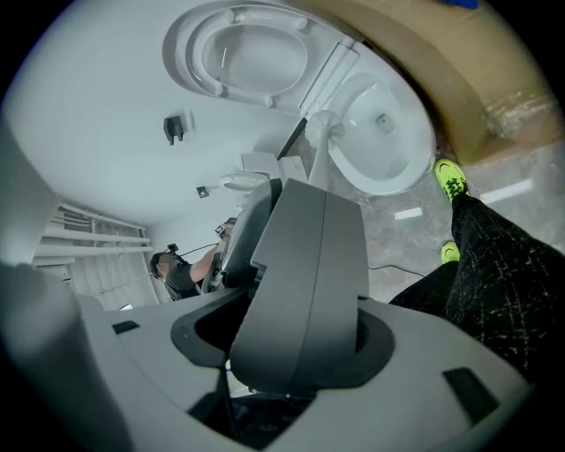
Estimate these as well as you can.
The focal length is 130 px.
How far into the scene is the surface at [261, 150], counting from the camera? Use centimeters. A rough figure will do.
The range from the camera to the surface at [261, 150] is 134 centimeters.
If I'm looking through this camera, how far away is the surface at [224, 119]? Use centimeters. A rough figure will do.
The distance from the camera to the surface at [224, 119] is 78 centimeters.
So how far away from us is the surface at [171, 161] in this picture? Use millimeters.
The surface at [171, 161] is at a depth of 976 millimeters.
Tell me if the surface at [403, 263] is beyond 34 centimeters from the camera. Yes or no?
Yes
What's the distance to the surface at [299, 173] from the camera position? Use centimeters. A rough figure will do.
The estimated depth of the surface at [299, 173] from the camera is 134 centimeters.
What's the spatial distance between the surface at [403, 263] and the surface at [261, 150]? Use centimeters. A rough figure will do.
The vector from the surface at [403, 263] to the surface at [261, 150] has a length of 162 centimeters.
